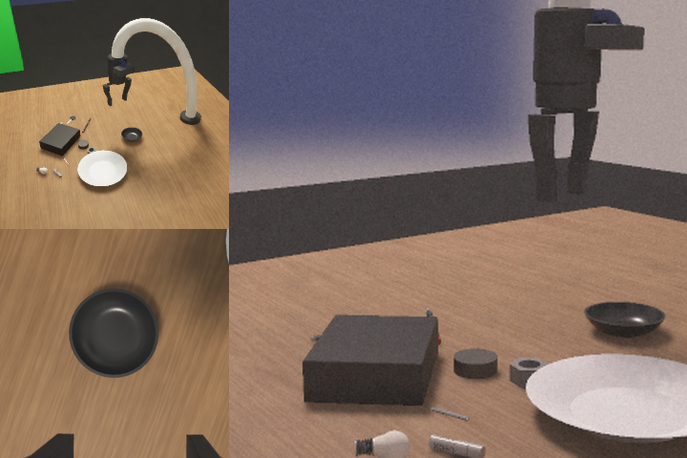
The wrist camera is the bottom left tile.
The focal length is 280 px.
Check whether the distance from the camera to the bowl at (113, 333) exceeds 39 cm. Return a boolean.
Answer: false
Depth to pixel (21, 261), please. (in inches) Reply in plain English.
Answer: Pixel (21, 261) lies at roughly 12.3 in from the camera.
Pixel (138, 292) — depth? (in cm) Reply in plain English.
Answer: The distance from the camera to pixel (138, 292) is 29.9 cm.
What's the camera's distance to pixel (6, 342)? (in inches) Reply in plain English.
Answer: Pixel (6, 342) lies at roughly 12.3 in from the camera.
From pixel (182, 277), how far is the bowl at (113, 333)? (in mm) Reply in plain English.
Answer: Going straight from pixel (182, 277) to the bowl at (113, 333) covers 93 mm.
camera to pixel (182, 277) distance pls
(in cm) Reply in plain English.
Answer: From the lens, pixel (182, 277) is about 29.4 cm away.
